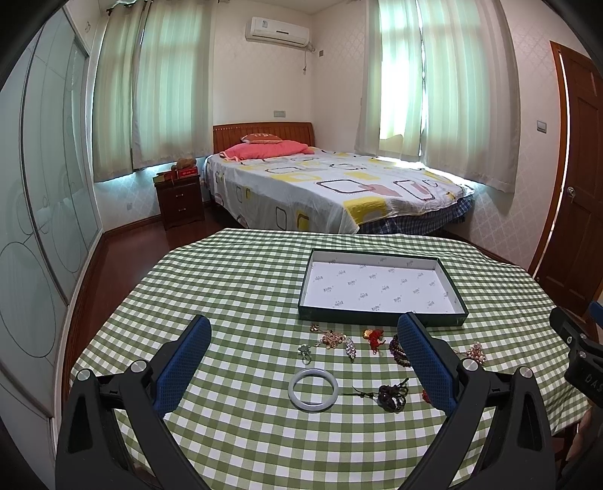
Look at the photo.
Operator: What distance separates the surface at (452, 371) from the surface at (491, 235)? Give it in m.
Robot: 2.03 meters
Operator: I'd like the distance from the camera to the surface at (211, 437). Give it in m.
Robot: 0.21 meters
Operator: How far off is the surface at (331, 119) from whoever took this picture? Give it in m.
Robot: 2.52 meters
Operator: How far back from the lens is the surface at (452, 371)? Give it in m.
Robot: 0.06 meters
Operator: At what distance from the camera does the surface at (427, 98) appear? Give it in m.
Robot: 1.45 meters
